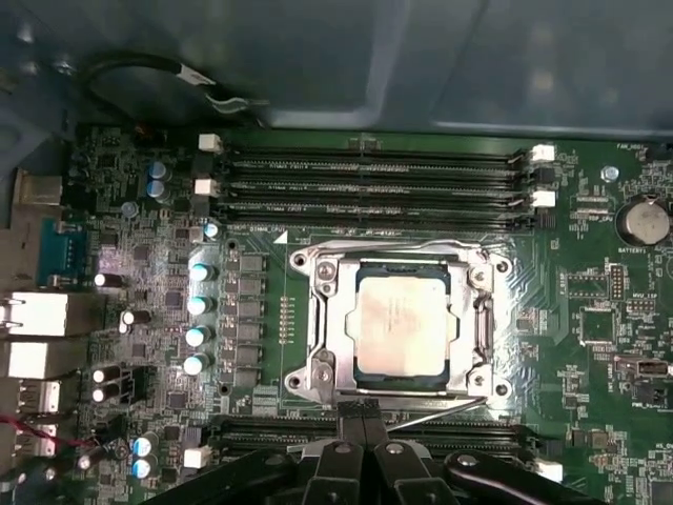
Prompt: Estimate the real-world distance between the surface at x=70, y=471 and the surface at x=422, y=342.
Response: My estimate is 16.8 centimeters.

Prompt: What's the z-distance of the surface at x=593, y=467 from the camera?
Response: Approximately 18.7 centimeters.

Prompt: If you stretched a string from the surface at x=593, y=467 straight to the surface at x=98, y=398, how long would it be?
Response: I'd say 22.1 centimeters.

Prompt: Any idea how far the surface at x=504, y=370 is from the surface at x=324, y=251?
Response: Straight line: 9.8 centimeters.

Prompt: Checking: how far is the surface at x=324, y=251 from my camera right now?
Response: Looks like 19.0 centimeters.

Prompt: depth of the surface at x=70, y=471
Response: 18.6 centimeters from the camera.

